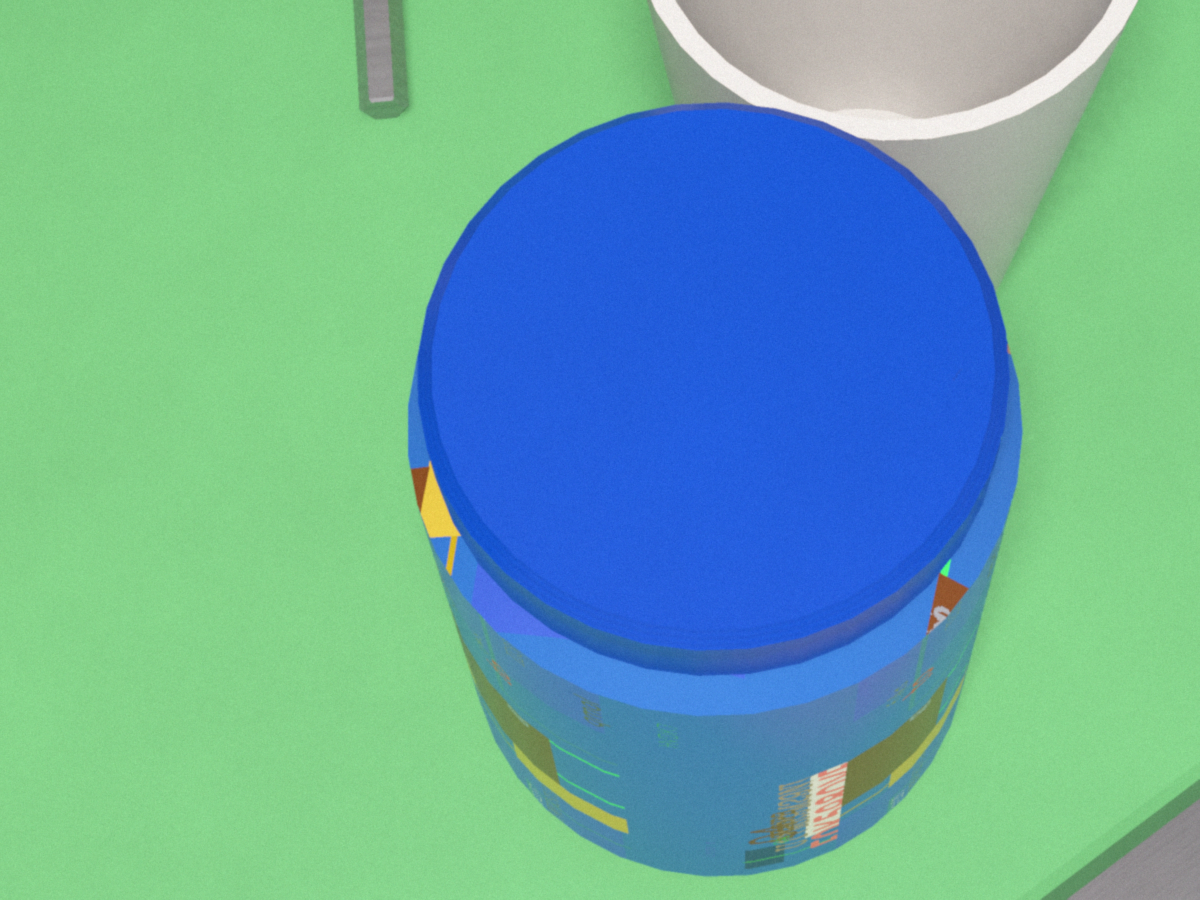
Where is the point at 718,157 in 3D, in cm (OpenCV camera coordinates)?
(1.5, -3.8, 36.6)

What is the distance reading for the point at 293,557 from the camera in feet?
1.57

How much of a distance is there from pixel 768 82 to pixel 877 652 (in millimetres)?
149

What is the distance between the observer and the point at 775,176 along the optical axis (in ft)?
1.20

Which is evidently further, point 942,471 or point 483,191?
point 483,191

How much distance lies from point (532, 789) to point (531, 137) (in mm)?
122

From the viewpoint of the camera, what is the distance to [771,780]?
394mm

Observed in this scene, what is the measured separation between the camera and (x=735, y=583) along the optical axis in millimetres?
345

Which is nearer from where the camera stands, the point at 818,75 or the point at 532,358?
the point at 532,358

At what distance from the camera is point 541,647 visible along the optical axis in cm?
36.2

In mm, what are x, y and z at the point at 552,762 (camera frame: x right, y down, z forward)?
(-7, 46, 415)

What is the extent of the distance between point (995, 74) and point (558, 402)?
145 mm

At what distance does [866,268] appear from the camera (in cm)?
35.9

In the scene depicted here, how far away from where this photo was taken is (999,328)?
1.170ft

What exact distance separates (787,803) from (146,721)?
0.389ft

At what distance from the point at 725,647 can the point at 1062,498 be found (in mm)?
146

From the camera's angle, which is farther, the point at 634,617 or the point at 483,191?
the point at 483,191

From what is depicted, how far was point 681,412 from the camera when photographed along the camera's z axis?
35.3 cm

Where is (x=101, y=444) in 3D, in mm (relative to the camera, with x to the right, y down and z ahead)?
(-85, -1, 487)

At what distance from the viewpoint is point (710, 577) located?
1.134 feet

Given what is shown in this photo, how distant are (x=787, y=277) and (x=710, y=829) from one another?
99mm
